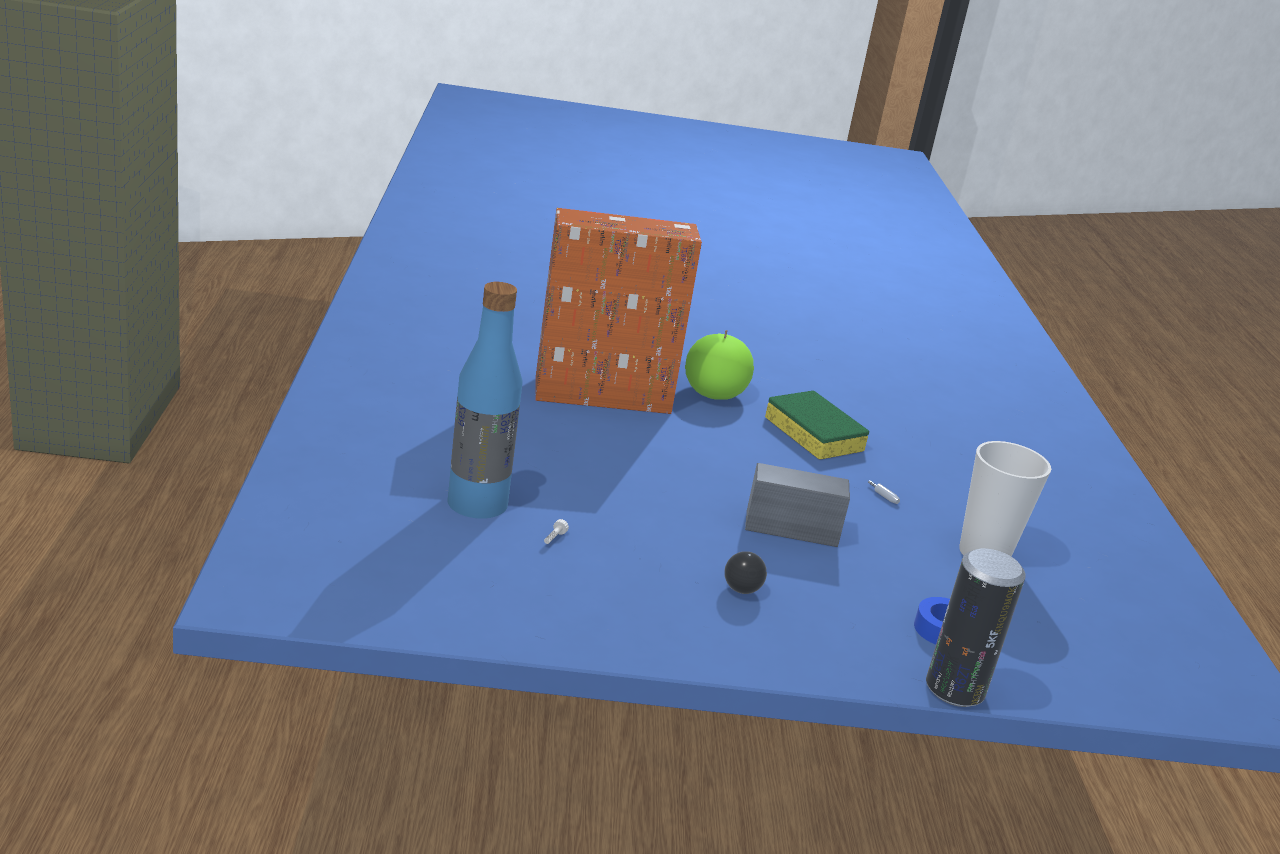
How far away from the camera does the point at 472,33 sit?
3.64m

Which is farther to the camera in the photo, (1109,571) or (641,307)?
(641,307)

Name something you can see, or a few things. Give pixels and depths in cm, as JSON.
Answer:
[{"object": "bottle", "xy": [487, 412], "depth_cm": 127.7}, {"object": "sponge", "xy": [817, 424], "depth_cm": 156.1}]

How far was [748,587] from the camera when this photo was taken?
126.3 centimetres

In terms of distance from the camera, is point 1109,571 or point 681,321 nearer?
point 1109,571

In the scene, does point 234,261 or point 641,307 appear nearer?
point 641,307

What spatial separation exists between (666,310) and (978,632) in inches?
21.84

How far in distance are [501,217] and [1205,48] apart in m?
3.75

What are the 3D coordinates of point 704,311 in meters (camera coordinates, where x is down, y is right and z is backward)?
(-0.160, 0.089, -1.885)

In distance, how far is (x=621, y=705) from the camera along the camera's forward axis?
7.078 feet

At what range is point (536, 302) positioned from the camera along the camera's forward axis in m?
1.83

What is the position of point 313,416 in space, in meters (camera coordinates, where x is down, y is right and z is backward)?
(-0.011, -0.350, -1.462)

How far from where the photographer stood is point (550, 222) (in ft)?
6.93

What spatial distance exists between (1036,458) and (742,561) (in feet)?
1.12

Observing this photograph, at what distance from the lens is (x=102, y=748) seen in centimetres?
190.9

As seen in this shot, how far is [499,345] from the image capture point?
4.138 ft

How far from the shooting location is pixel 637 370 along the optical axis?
1561 mm

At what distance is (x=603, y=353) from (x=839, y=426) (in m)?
0.28
